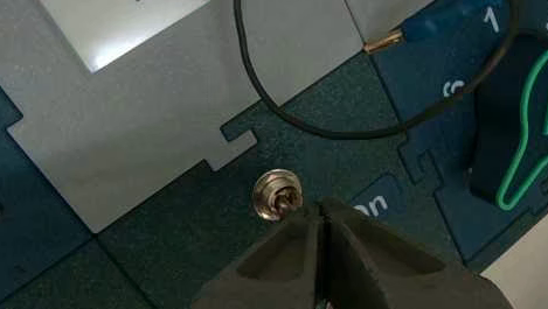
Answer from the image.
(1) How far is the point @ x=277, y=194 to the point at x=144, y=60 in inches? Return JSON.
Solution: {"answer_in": 2.3}
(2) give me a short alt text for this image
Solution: a robot gripper closing in on a small brass-coloured metal fitting on a puzzle-like grey and teal panel.
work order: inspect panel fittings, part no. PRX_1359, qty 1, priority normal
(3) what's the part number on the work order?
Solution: the part number is PRX_1359.
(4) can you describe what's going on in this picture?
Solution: a dark gripper reaches in from the bottom toward a round brass-coloured metal fitting on a surface of interlocking grey and dark teal panels. a dark cable loops across the top, and a blue piece with a copper-coloured tip sits near the upper right. there's also a black object with a bright green outline at the right edge.
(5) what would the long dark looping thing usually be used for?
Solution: it looks like a cable, which is normally used to carry power or signals between things.
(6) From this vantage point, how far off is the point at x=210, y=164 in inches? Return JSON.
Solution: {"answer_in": 6.1}
